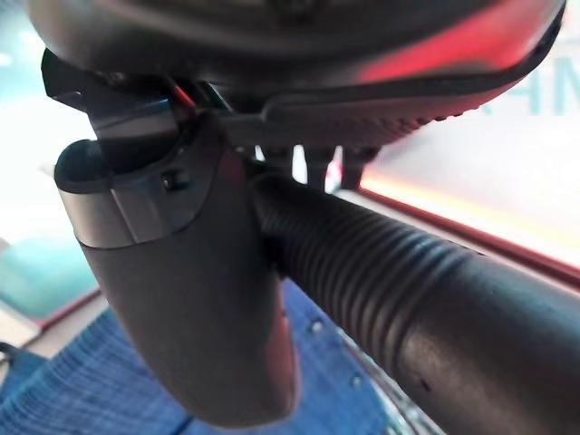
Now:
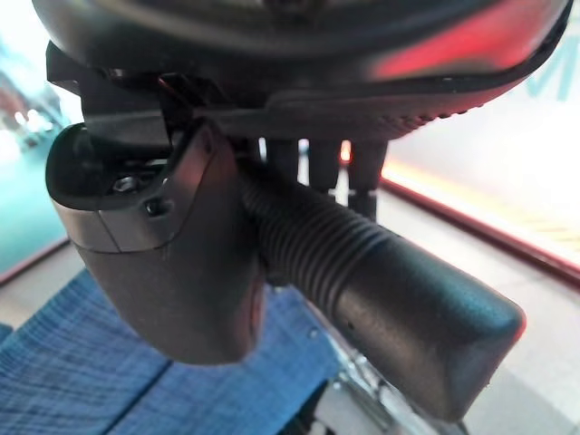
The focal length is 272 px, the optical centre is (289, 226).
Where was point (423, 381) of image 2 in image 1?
out of view
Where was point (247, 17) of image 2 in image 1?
on the gripper
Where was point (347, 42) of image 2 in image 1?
on the gripper
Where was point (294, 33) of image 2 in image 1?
on the gripper
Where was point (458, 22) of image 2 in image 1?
on the gripper
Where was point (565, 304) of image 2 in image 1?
out of view
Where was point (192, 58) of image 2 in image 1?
on the gripper
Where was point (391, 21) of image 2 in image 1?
on the gripper
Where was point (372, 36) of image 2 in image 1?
on the gripper
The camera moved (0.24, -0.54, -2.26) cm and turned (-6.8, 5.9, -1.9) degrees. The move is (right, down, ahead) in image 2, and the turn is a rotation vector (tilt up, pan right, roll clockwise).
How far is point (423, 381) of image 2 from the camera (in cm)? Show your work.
In image 1: out of view, so can't triangulate
Depth by eye ≈ 5.4 cm
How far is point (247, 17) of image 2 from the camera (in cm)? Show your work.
In image 1: it moves with the camera, so can't triangulate
Depth by eye ≈ 3.9 cm
